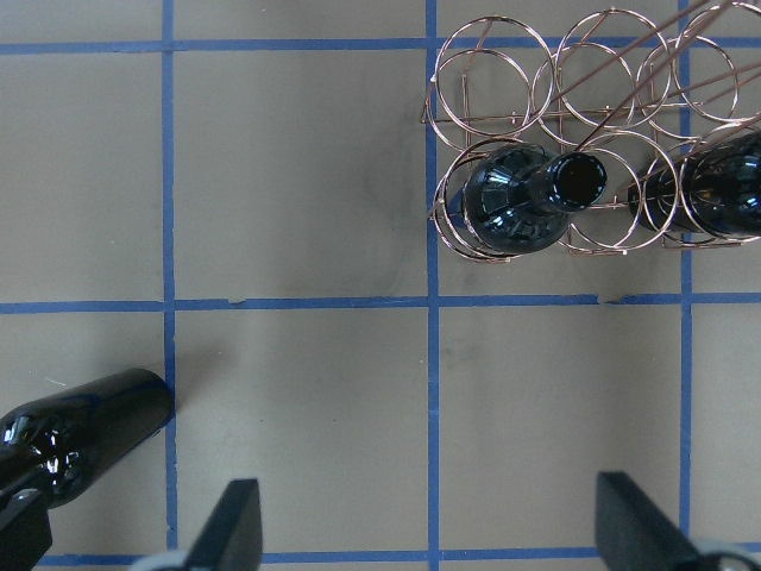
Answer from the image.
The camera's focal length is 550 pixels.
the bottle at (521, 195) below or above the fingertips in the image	Above.
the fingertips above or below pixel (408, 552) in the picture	Above.
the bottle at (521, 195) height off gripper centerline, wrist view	9.6 centimeters up.
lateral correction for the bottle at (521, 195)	6.8 centimeters right.
